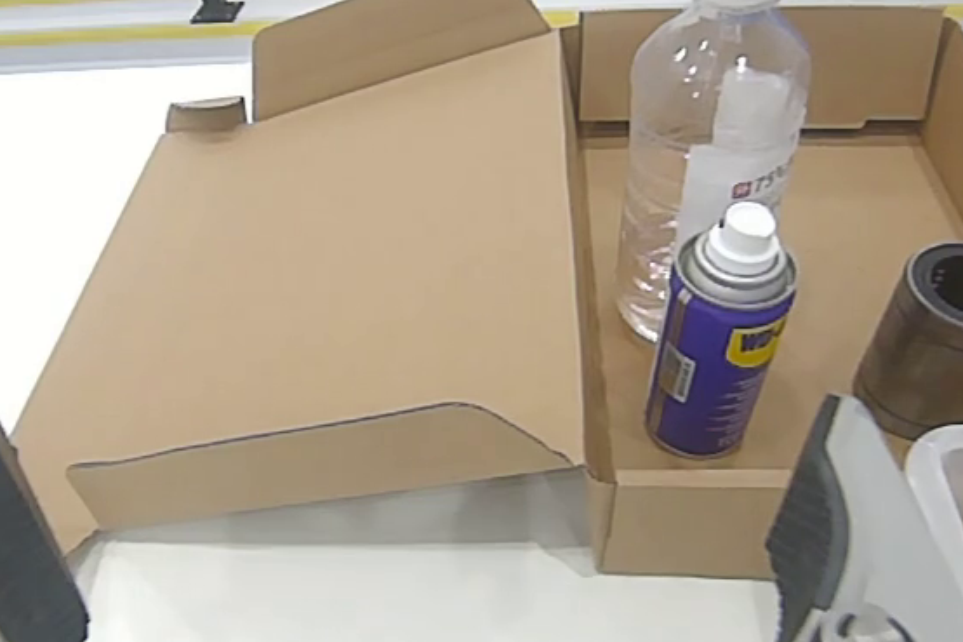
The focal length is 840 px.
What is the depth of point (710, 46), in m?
0.298
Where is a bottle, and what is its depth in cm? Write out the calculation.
Location: (717, 87)
Edges: (631, 120), (799, 134)
Apparent size = sqrt((799 - 631)^2 + (134 - 120)^2) = 169 px
Real size ≈ 6.2 cm
Distance = focal length * real size / apparent size = 840 * 6.2 / 169 = 30.8 cm
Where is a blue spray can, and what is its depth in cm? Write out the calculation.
Location: (732, 284)
Edges: (664, 317), (777, 340)
Apparent size = sqrt((777 - 664)^2 + (340 - 317)^2) = 115 px
Real size ≈ 4.0 cm
Distance = focal length * real size / apparent size = 840 * 4.0 / 115 = 29.2 cm
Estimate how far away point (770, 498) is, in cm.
27.6
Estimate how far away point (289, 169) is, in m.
0.490
